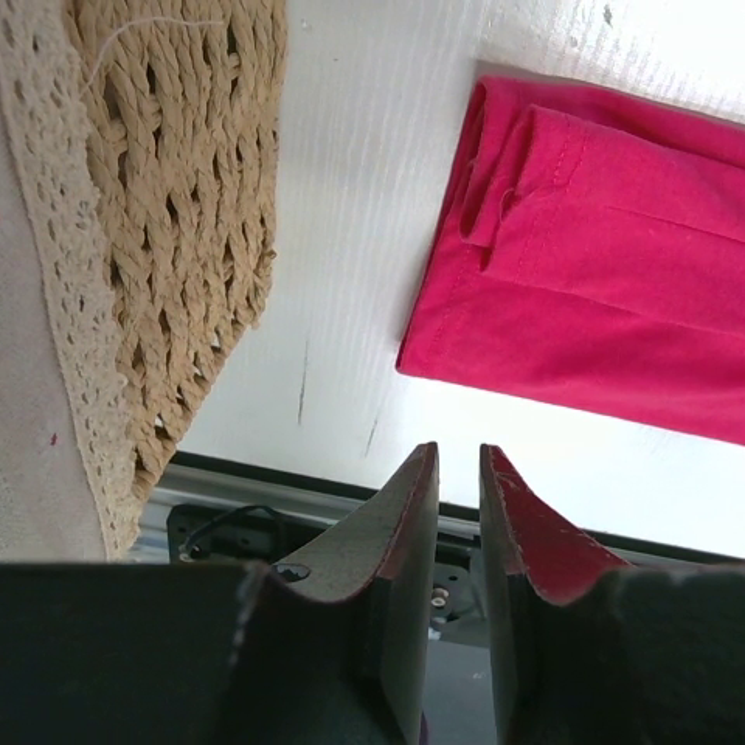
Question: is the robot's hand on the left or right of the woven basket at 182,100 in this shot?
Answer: right

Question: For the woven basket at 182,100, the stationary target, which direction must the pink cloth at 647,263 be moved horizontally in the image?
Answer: left

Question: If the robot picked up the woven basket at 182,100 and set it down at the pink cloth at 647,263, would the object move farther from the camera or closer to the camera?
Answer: farther

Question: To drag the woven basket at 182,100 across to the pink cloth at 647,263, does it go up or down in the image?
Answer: down

